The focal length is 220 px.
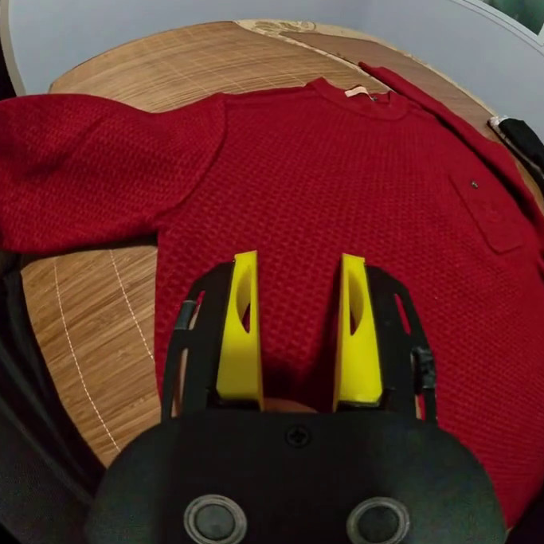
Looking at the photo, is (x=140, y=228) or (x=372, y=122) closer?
(x=140, y=228)

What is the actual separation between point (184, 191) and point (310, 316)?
0.528 feet

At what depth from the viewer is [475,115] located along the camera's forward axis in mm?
427

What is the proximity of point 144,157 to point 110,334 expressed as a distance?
178 millimetres

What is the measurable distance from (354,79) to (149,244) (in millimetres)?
535

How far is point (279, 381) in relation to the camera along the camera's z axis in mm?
148

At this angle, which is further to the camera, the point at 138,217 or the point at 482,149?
the point at 482,149

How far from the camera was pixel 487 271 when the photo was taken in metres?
0.187

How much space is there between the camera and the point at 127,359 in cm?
15.3

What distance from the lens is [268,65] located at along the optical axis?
0.364 metres

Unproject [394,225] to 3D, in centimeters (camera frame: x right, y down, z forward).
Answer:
(12.4, -4.7, 20.2)

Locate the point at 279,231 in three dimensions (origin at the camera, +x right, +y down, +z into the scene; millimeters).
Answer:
(7, -35, 191)

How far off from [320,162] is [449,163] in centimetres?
23.4

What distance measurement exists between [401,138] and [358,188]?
16.5 centimetres

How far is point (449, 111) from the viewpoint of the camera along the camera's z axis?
319mm

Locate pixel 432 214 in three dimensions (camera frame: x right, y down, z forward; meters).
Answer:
(0.186, -0.066, 0.212)

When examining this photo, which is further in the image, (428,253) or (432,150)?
(432,150)

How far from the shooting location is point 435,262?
0.187 m

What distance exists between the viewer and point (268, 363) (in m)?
0.151

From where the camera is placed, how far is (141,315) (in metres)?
0.167

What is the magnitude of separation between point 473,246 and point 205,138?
0.349 m
